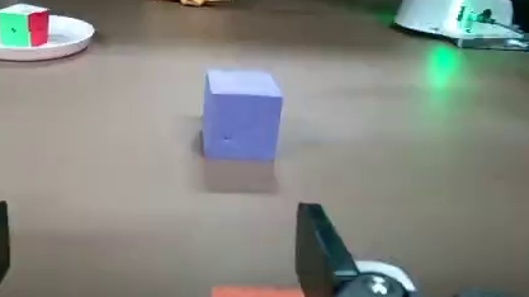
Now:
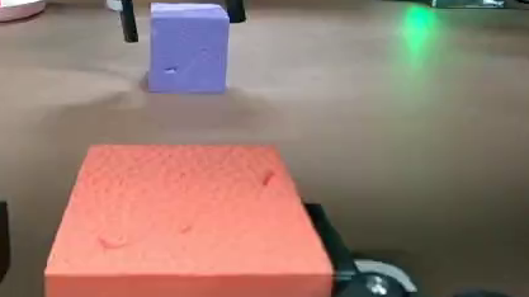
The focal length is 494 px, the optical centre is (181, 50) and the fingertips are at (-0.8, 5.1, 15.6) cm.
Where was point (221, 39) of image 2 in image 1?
[274, 115]
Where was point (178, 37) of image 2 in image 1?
[234, 111]
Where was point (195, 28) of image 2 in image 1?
[251, 104]
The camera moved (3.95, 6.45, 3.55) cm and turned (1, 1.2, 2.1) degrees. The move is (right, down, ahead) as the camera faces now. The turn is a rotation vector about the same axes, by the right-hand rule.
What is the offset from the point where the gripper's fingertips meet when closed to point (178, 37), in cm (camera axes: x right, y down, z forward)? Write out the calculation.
In image 1: (234, 111)
Lens distortion: small
Without the rotation = (234, 111) rotated by (-1, -1.2, -2.1) degrees = (226, 118)
Parallax in y = 118 - 37 = 81 px
Pixels from centre = 118 - 50 = 68 px
Depth = (focal length · move down - pixels from centre · move ahead) / parallax = (494 · 6.45 - 68 · 3.55) / 81 = (3186.3 - 241.4) / 81 = 2944.9 / 81 = 36.4 cm
Right of the camera = (x - centre x) · depth / focal length = (178 - 181) · 36.4 / 494 = -0.2 cm
Down from the camera = (y - centre y) · depth / focal length = (37 - 50) · 36.4 / 494 = -1.0 cm
Offset = (right, down, depth) - fingertips = (-0.2, -1.0, 36.4) - (-0.8, 5.1, 15.6) = (0.6, -6.1, 20.8) cm
Between the fingers? no
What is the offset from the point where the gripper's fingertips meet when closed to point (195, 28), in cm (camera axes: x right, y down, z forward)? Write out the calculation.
In image 1: (251, 104)
Lens distortion: small
Without the rotation = (251, 104) rotated by (-1, -1.2, -2.1) degrees = (243, 110)
Parallax in y = 110 - 28 = 82 px
Pixels from centre = 110 - 50 = 60 px
Depth = (focal length · move down - pixels from centre · move ahead) / parallax = (494 · 6.45 - 60 · 3.55) / 82 = (3186.3 - 213) / 82 = 2973.3 / 82 = 36.3 cm
Right of the camera = (x - centre x) · depth / focal length = (195 - 181) · 36.3 / 494 = 1.0 cm
Down from the camera = (y - centre y) · depth / focal length = (28 - 50) · 36.3 / 494 = -1.6 cm
Offset = (right, down, depth) - fingertips = (1.0, -1.6, 36.3) - (-0.8, 5.1, 15.6) = (1.8, -6.7, 20.7) cm
Between the fingers? no
